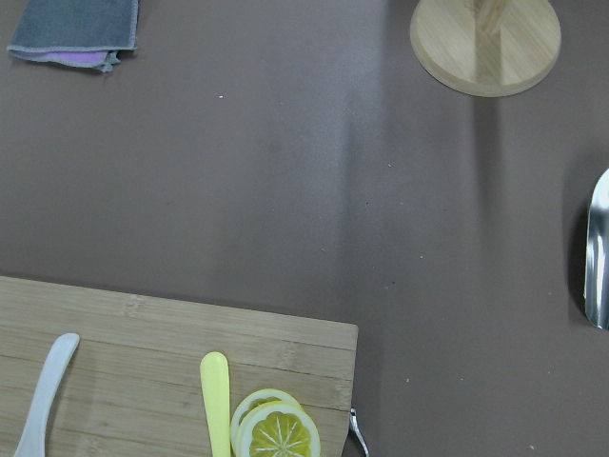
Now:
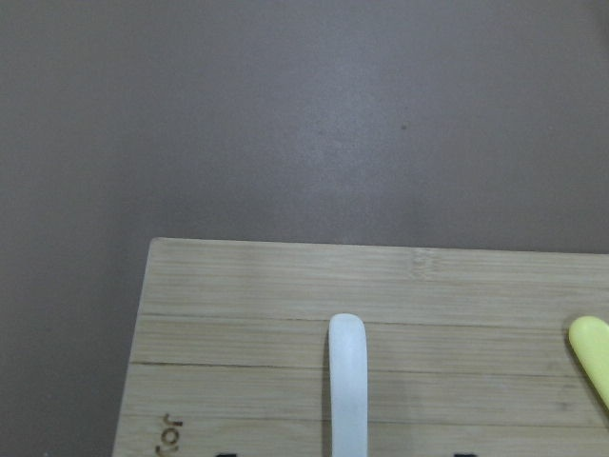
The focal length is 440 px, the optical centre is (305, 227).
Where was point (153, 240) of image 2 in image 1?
out of view
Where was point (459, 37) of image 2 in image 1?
[231, 132]
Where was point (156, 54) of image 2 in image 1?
[19, 139]
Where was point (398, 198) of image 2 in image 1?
[146, 256]
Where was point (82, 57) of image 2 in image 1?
out of view
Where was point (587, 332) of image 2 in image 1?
[208, 362]
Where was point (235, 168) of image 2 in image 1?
[49, 227]
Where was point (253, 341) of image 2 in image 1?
[19, 343]
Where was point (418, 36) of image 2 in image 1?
[201, 130]
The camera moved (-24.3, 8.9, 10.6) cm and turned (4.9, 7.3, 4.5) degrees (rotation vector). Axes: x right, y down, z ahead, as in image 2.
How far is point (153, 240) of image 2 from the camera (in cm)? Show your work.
Same point in image 1: out of view, so can't triangulate
Depth: about 22.8 cm
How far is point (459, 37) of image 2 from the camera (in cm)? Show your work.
Same point in image 1: (231, 132)
Lens distortion: small
With the camera's turn undone = (231, 132) rotated by (-4.9, -7.3, -4.5) degrees = (167, 177)
Disparity in x = 167 - 459 = -292 px
Pixels from centre = 167 - 305 = -138 px
Depth = (focal length * move right - pixels from centre * move ahead) / disparity = (440 * (-24.3) - (-138) * 10.6) / (-292) = (-10692 - (-1462.8)) / (-292) = -9229.2 / (-292) = 31.6 cm
